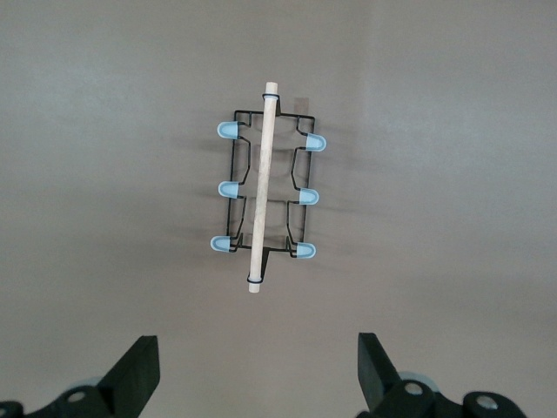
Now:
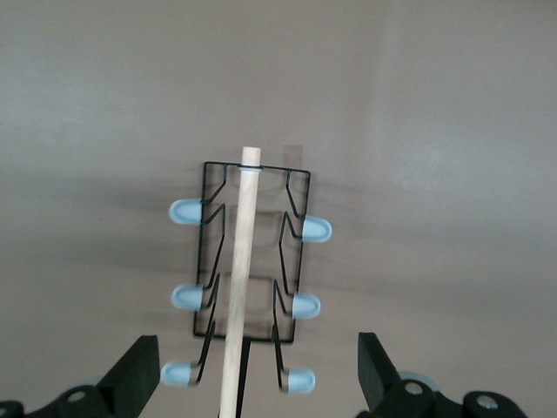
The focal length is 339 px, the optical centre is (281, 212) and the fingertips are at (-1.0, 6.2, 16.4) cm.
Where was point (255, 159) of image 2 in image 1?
[274, 90]
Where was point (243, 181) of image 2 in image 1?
[266, 103]
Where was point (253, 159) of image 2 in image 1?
[273, 90]
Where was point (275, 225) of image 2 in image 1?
[288, 159]
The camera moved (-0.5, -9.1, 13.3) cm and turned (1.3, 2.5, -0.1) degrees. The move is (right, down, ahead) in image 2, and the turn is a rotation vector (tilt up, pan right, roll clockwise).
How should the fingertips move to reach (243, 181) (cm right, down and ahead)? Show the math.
In image 1: (266, 103)
Lens distortion: small
With the camera's turn undone = (266, 103) rotated by (-1.3, -2.5, 0.1) degrees = (251, 111)
Shift in y = 111 - 181 = -70 px
Pixels from centre = 111 - 212 = -101 px
Depth = (focal length * move down - pixels from centre * move ahead) / shift = (339 * (-9.1) - (-101) * 13.3) / (-70) = (-3084.9 - (-1343.3)) / (-70) = -1741.6 / (-70) = 24.9 cm
Right of the camera = (x - centre x) * depth / focal length = (243 - 281) * 24.9 / 339 = -2.8 cm
Down from the camera = (y - centre y) * depth / focal length = (181 - 212) * 24.9 / 339 = -2.3 cm
From the fingertips = (right, down, depth) - fingertips = (-2.8, -2.3, 24.9) - (-1.0, 6.2, 16.4) = (-1.8, -8.5, 8.5) cm
Would the fingertips close on that exact spot? no
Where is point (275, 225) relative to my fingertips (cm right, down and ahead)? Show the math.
In image 1: (288, 159)
Lens distortion: small
With the camera's turn undone = (288, 159) rotated by (-1.3, -2.5, 0.1) degrees = (273, 167)
Shift in y = 167 - 225 = -58 px
Pixels from centre = 167 - 212 = -45 px
Depth = (focal length * move down - pixels from centre * move ahead) / shift = (339 * (-9.1) - (-45) * 13.3) / (-58) = (-3084.9 - (-598.5)) / (-58) = -2486.4 / (-58) = 42.9 cm
Right of the camera ≈ -0.7 cm
Down from the camera ≈ 1.5 cm
From the fingertips = (right, down, depth) - fingertips = (-0.7, 1.5, 42.9) - (-1.0, 6.2, 16.4) = (0.3, -4.7, 26.5) cm
Would the fingertips close on that exact spot? no
